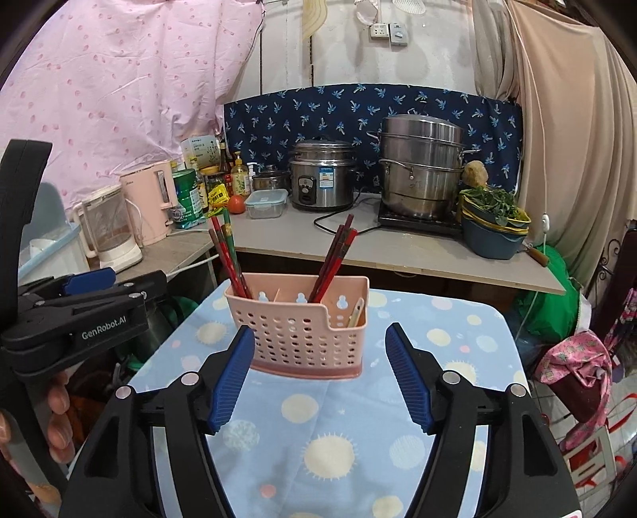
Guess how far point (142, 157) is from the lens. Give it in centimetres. Maybe 69 cm.
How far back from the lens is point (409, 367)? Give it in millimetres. Roughly 86 mm from the viewpoint.
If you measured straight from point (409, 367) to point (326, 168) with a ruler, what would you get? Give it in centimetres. Best guess: 82 cm.
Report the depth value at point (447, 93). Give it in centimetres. Maybe 75 cm.
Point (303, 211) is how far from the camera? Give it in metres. It's about 0.93 m away.
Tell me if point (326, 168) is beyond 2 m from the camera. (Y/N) N.
